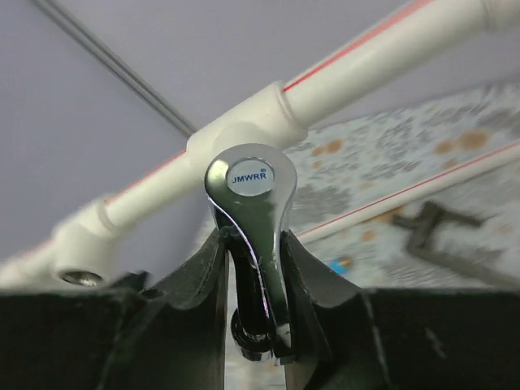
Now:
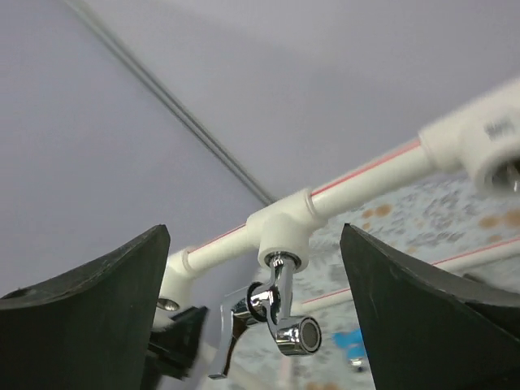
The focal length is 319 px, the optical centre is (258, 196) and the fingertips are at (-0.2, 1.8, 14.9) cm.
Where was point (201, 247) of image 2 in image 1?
[125, 191]
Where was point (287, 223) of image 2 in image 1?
[250, 137]
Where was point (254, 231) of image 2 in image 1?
[200, 156]
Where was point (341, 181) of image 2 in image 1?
[328, 63]
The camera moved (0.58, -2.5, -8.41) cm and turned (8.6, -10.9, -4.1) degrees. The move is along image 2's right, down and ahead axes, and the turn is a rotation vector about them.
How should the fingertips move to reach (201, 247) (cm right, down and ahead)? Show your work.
In image 1: (125, 191)
Lens distortion: small
Without the rotation = (125, 191) rotated by (-8.6, 10.9, 4.1) degrees = (190, 231)
Disparity in y = 231 - 247 = -16 px
Pixels from centre = 231 - 196 = 35 px
Depth = (focal length * move down - pixels from centre * move ahead) / disparity = (319 * (-2.5) - 35 * (-8.41)) / (-16) = (-797.5 - (-294.35)) / (-16) = -503.15 / (-16) = 31.4 cm
Right of the camera = (x - centre x) * depth / focal length = (201 - 258) * 31.4 / 319 = -5.6 cm
Down from the camera = (y - centre y) * depth / focal length = (247 - 196) * 31.4 / 319 = 5.0 cm
From the fingertips = (right, down, depth) - fingertips = (-5.6, 5.0, 31.4) - (-0.2, 1.8, 14.9) = (-5.4, 3.2, 16.5) cm
Would the fingertips close on that exact spot? no
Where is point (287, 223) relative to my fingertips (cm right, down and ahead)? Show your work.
In image 1: (250, 137)
Lens distortion: small
Without the rotation = (250, 137) rotated by (-8.6, 10.9, 4.1) degrees = (313, 187)
Disparity in y = 187 - 223 = -36 px
Pixels from centre = 187 - 196 = -9 px
Depth = (focal length * move down - pixels from centre * move ahead) / disparity = (319 * (-2.5) - (-9) * (-8.41)) / (-36) = (-797.5 - 75.69) / (-36) = -873.19 / (-36) = 24.3 cm
Right of the camera = (x - centre x) * depth / focal length = (287 - 258) * 24.3 / 319 = 2.2 cm
Down from the camera = (y - centre y) * depth / focal length = (223 - 196) * 24.3 / 319 = 2.1 cm
From the fingertips = (right, down, depth) - fingertips = (2.2, 2.1, 24.3) - (-0.2, 1.8, 14.9) = (2.4, 0.3, 9.4) cm
Would the fingertips close on that exact spot? no
